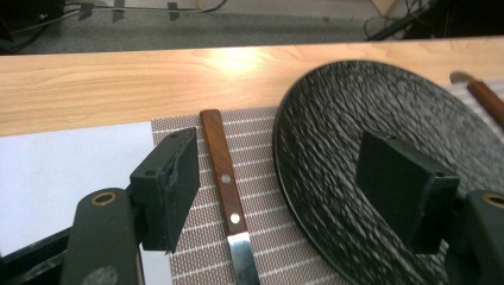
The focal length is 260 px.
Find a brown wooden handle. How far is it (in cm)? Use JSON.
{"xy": [221, 162], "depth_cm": 18.1}
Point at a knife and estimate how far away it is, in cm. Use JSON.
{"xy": [232, 209], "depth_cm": 16.5}
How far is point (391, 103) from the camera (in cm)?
23.6
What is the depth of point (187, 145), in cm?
9.2
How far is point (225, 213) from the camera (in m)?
0.165
